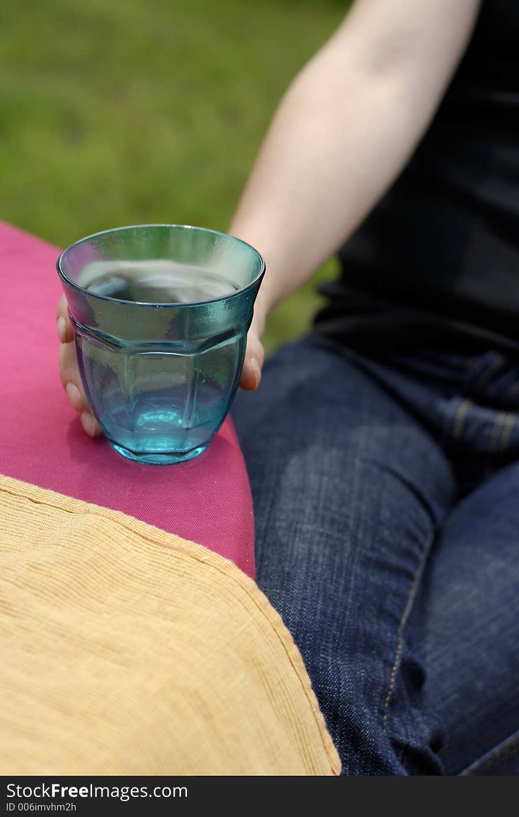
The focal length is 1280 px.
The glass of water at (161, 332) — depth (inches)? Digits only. 20.9
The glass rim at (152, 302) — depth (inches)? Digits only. 21.7
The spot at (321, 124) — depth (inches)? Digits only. 28.9
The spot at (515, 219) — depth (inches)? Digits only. 31.1
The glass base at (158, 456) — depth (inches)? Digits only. 22.4
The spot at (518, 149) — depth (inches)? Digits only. 31.1
